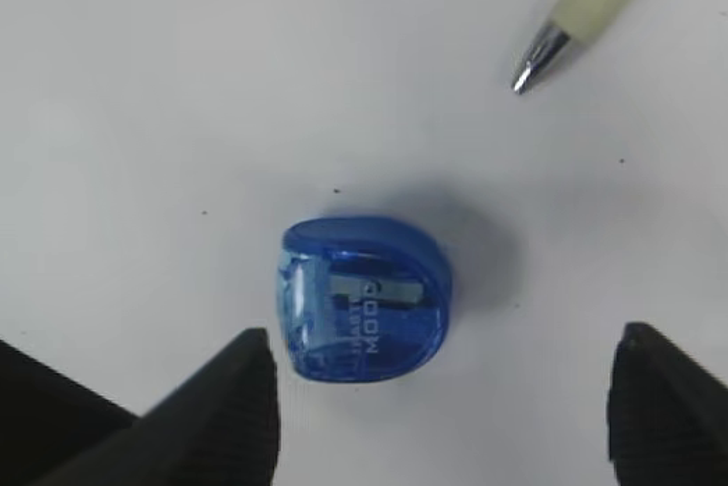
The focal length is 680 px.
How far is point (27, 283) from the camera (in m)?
0.175
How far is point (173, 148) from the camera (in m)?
0.162
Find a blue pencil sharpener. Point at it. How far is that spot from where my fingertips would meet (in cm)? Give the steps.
Where the fingertips would meet: at (439, 345), depth ≈ 12.1 cm
Blue pencil sharpener: at (365, 283), depth ≈ 15.1 cm
Forward = object depth - fingertip depth = 15.1 - 12.1 = 3.0 cm
Right of the fingertips ≈ -1.7 cm
Down from the fingertips ≈ -0.7 cm
Total distance = √(forward² + right² + down²) = √(3.0² + (-1.7)² + (-0.7)²) = 3.5 cm
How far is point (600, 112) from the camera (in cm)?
15.4
